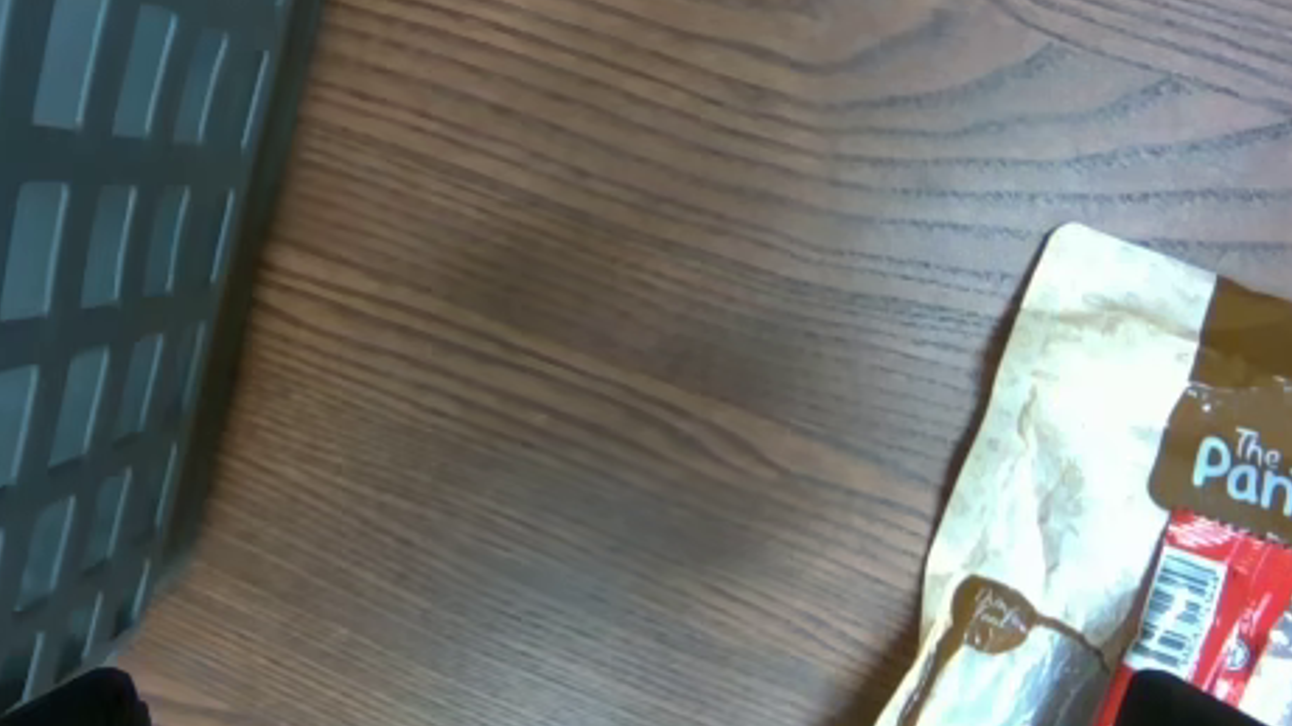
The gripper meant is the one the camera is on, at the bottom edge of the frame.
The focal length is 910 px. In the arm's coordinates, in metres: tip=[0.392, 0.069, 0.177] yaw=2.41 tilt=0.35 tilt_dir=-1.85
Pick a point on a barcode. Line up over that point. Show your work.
Barcode: pixel (1186, 578)
Where the gripper would land: (705, 425)
Offset right in the image ≈ 0.124 m
Offset up in the image ≈ -0.029 m
Image right, in the arm's axes = (cos(yaw), sin(yaw)) = (cos(2.41), sin(2.41)) = (-0.744, 0.668)
Image up, in the arm's axes = (-sin(yaw), cos(yaw)) = (-0.668, -0.744)
Move = offset right × image right + offset up × image up = 0.124 × (-0.744, 0.668) + (-0.029) × (-0.668, -0.744) = (-0.073, 0.104) m
New position = tip + move = (0.392, 0.069) + (-0.073, 0.104) = (0.319, 0.173) m
Length of the move = √((-0.073)² + 0.104²) = 0.127 m
Lined up to begin with (within 0.02 m)? 0.127 ≥ 0.02, so no
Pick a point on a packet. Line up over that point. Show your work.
Packet: pixel (1273, 421)
Where the gripper would land: (705, 425)
Offset right in the image ≈ 0.145 m
Offset up in the image ≈ 0.011 m
Image right, in the arm's axes = (cos(yaw), sin(yaw)) = (cos(2.41), sin(2.41)) = (-0.744, 0.668)
Image up, in the arm's axes = (-sin(yaw), cos(yaw)) = (-0.668, -0.744)
Move = offset right × image right + offset up × image up = 0.145 × (-0.744, 0.668) + 0.011 × (-0.668, -0.744) = (-0.115, 0.089) m
New position = tip + move = (0.392, 0.069) + (-0.115, 0.089) = (0.277, 0.158) m
Length of the move = √((-0.115)² + 0.089²) = 0.145 m
Lined up to begin with (within 0.02 m)? 0.145 ≥ 0.02, so no
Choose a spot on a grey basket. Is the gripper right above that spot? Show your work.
Grey basket: pixel (9, 63)
Where the gripper would land: (705, 425)
Offset right in the image ≈ -0.101 m
Offset up in the image ≈ 0.078 m
Image right, in the arm's axes = (cos(yaw), sin(yaw)) = (cos(2.41), sin(2.41)) = (-0.744, 0.668)
Image up, in the arm's axes = (-sin(yaw), cos(yaw)) = (-0.668, -0.744)
Move = offset right × image right + offset up × image up = -0.101 × (-0.744, 0.668) + 0.078 × (-0.668, -0.744) = (0.023, -0.126) m
New position = tip + move = (0.392, 0.069) + (0.023, -0.126) = (0.415, -0.057) m
Length of the move = √(0.023² + (-0.126)²) = 0.128 m
Lined up (within 0.02 m)? 0.128 ≥ 0.02, so no
